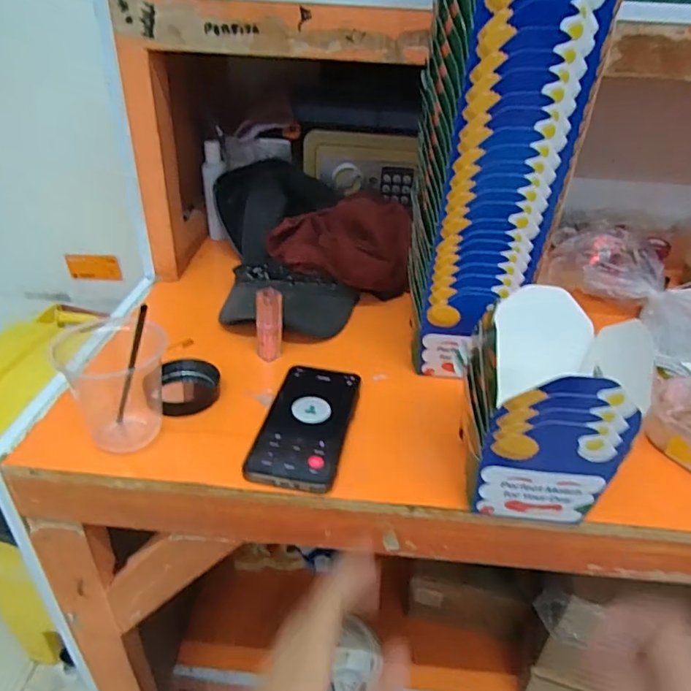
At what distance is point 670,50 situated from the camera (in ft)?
1.805

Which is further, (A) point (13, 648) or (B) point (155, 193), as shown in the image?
(A) point (13, 648)

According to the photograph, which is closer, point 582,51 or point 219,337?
point 582,51

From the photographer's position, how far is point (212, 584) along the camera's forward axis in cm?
103.5

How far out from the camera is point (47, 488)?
1.490 ft

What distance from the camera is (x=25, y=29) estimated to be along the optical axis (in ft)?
2.901

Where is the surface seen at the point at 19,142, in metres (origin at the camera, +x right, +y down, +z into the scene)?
(-0.607, -0.379, 0.990)

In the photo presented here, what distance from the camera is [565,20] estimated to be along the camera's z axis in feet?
1.218

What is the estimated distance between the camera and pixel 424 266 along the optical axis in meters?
0.515

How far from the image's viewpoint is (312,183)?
2.661 feet

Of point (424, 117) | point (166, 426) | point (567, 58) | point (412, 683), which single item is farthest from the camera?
point (412, 683)

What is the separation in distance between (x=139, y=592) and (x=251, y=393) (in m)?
0.230

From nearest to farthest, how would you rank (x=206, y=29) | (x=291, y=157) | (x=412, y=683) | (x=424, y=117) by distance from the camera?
(x=424, y=117) < (x=206, y=29) < (x=291, y=157) < (x=412, y=683)

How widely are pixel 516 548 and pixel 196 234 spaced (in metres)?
0.605

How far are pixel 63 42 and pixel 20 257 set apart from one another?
440 mm

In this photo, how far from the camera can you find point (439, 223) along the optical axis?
0.473 meters

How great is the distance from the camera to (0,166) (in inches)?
40.04

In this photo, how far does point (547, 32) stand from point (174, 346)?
1.516 feet

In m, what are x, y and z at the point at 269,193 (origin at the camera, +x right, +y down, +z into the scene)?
(-0.110, -0.219, 0.770)

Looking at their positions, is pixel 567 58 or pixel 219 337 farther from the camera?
pixel 219 337

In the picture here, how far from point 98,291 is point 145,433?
2.603 ft

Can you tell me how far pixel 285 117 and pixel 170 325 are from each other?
395 millimetres

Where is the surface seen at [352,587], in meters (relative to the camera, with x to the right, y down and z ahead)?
(0.004, 0.150, 0.329)
